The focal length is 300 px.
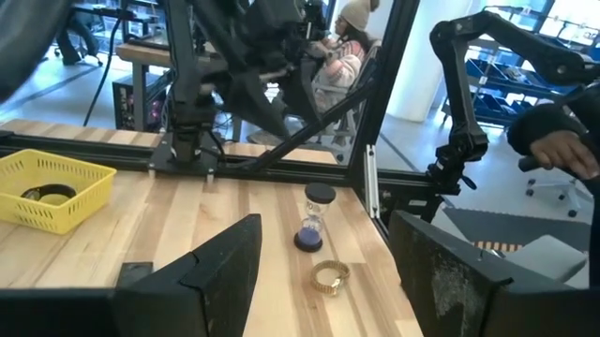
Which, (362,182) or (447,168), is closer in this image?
(362,182)

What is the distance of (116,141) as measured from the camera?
0.671 meters

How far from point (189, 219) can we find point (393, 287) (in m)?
0.331

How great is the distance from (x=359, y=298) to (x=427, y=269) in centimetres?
36.3

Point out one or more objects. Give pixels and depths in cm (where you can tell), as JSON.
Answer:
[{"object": "cylinder", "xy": [317, 220], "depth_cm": 46.2}, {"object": "ring", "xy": [327, 275]}]

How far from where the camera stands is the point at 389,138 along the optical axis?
11.769 feet

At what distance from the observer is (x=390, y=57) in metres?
0.561

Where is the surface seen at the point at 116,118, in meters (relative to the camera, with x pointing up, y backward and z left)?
(0.425, -2.419, 1.488)

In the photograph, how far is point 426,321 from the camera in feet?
0.272

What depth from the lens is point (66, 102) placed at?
9.831 feet

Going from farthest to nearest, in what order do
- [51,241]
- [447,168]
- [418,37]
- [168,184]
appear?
1. [418,37]
2. [447,168]
3. [168,184]
4. [51,241]

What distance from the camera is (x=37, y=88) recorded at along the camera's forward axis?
320.1 centimetres

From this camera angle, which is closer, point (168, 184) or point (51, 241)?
point (51, 241)

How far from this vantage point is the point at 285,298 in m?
0.389

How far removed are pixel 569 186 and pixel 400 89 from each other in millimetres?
2066

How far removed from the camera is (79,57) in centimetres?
404.6

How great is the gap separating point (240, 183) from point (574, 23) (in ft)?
16.991

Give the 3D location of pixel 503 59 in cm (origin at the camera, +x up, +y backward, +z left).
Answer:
(153.3, -410.8, -276.3)
